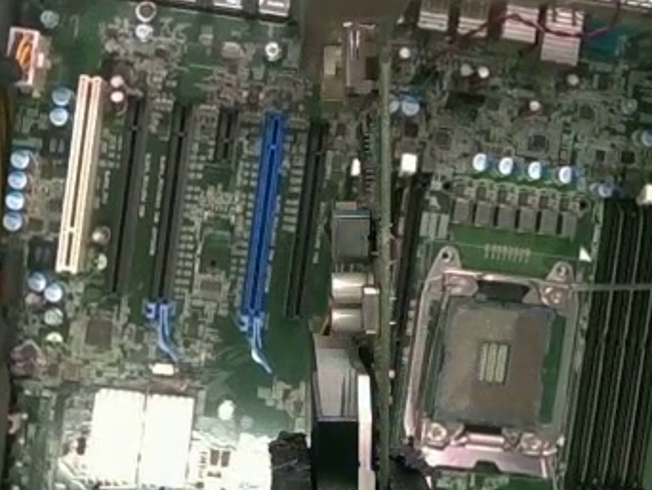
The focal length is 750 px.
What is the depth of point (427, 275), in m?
0.350
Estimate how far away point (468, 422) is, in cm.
35.2
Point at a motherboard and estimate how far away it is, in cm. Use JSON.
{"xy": [195, 206], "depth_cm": 34.1}
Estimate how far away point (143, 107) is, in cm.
33.4
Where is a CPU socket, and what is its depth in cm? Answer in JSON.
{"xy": [492, 340], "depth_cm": 35.3}
